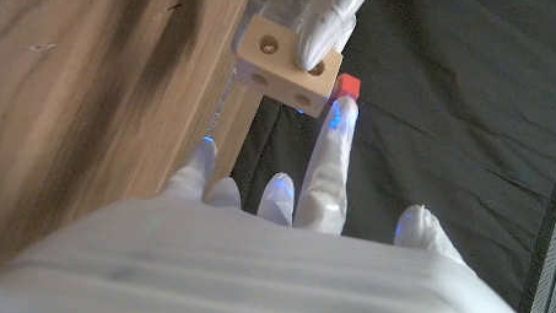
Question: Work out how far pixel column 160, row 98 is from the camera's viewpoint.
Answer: Around 25.9 cm.

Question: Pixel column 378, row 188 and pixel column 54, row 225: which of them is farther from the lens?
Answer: Pixel column 378, row 188.

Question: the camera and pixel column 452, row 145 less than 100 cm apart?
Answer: Yes.

